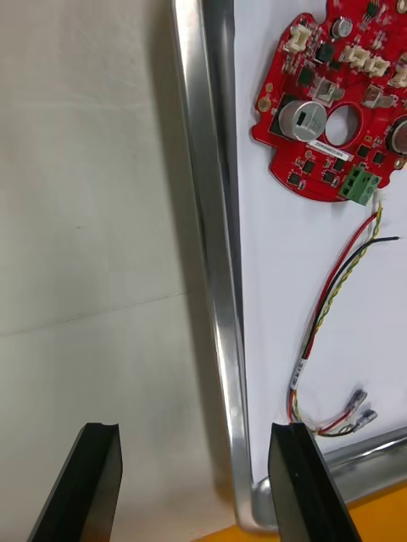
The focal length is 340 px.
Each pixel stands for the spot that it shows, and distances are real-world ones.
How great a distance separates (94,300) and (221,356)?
74 mm

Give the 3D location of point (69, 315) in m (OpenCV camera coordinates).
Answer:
(-0.063, 0.022, 0.166)

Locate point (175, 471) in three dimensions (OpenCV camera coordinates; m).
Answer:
(-0.014, 0.138, 0.228)

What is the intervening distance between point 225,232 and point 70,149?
7.7 cm

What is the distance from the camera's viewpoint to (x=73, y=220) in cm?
15.1

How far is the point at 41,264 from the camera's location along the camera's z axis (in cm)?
15.3

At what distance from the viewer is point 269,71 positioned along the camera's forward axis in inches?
5.77

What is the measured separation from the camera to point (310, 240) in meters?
0.188

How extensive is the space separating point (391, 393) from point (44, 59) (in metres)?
0.304

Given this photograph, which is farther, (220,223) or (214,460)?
(214,460)

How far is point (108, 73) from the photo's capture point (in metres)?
0.134

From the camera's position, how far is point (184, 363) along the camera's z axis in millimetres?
196

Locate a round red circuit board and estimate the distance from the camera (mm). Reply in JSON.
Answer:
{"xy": [331, 110], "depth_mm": 156}

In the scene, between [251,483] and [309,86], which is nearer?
[309,86]

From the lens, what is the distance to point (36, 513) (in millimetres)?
205

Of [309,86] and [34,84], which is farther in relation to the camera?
[309,86]

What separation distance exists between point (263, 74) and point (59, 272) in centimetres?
13.0

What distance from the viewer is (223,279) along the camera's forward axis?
0.167 metres
